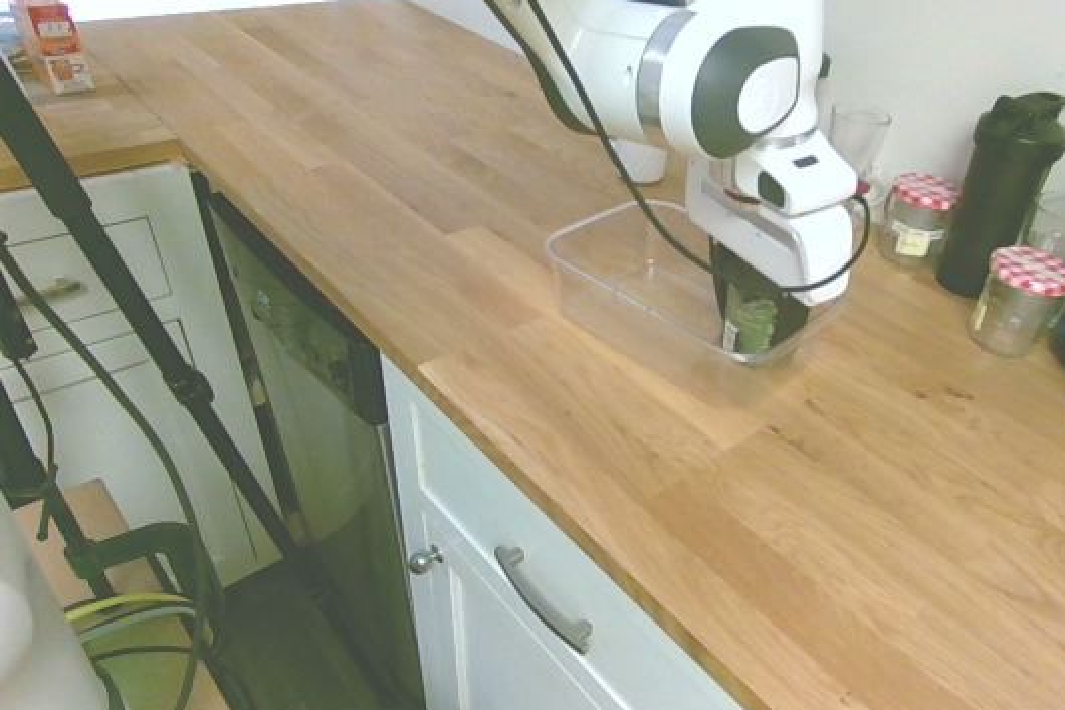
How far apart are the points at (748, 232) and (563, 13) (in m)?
0.239
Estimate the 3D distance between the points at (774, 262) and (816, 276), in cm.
5.2
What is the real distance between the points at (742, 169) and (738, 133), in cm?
9.4
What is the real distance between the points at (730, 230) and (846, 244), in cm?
12.4
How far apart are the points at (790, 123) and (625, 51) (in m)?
0.143
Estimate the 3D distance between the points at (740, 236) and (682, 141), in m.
0.172
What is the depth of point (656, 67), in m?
0.514
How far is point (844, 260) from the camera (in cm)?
61.8
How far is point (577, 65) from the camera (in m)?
0.550
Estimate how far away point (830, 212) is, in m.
0.606
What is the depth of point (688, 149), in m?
0.539
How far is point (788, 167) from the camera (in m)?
0.599
